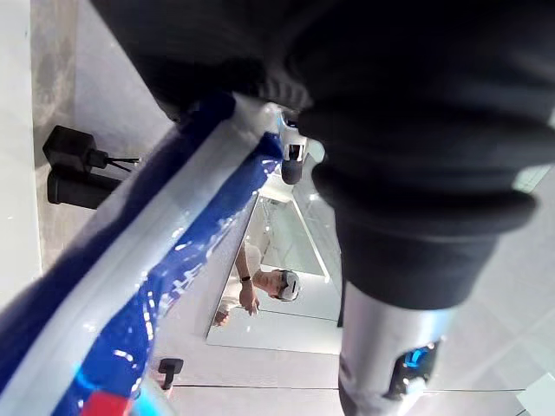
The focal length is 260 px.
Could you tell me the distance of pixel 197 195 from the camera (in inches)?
3.05

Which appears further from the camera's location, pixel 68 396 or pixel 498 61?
pixel 68 396

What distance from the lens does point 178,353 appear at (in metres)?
0.789

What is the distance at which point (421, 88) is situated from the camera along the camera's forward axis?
4.6 cm

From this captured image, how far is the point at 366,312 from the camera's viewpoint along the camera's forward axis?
0.225 feet

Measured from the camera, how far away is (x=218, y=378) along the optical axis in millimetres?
881

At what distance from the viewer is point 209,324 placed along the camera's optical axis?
772 millimetres

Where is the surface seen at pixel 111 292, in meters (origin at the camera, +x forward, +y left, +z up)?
(0.069, 0.046, -0.020)

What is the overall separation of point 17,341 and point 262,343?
88.1cm

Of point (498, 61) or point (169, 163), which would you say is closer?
point (498, 61)

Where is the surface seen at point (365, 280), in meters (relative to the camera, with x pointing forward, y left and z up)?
(0.065, -0.020, -0.015)

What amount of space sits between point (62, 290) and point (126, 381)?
32mm

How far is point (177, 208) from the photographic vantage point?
0.248 feet

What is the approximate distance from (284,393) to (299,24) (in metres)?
1.107

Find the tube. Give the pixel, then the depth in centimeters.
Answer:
(148, 285), 7.5 centimeters

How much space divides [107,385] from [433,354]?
0.293 ft

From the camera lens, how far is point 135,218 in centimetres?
7.2

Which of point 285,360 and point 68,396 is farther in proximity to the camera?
point 285,360
